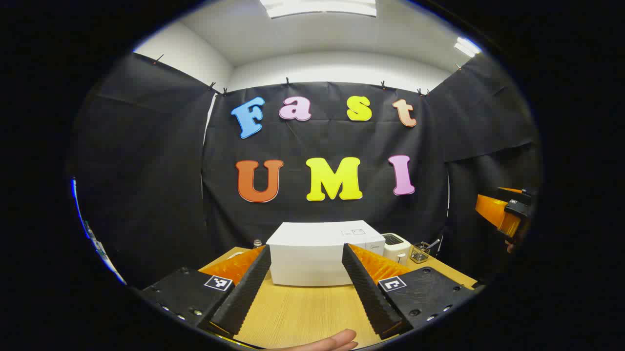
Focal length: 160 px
Which of these two is further from the camera: the white microwave oven at (312, 258), the surface at (312, 198)? the surface at (312, 198)
Which object, the surface at (252, 134) or the surface at (183, 151), has more distance to the camera? the surface at (252, 134)
What's the range from the camera to the surface at (271, 209), in mm? 889 mm
Measure the straight-line distance from the white microwave oven at (312, 258) to the surface at (195, 189). Report lengths in mm. 824 mm
